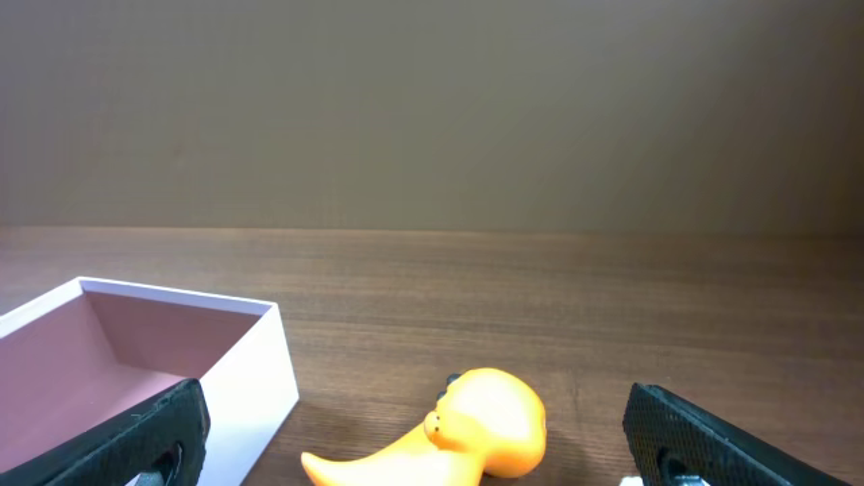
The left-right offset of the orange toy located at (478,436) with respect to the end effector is 2.8 centimetres right.
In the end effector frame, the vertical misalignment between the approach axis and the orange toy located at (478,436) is 12.9 centimetres down.
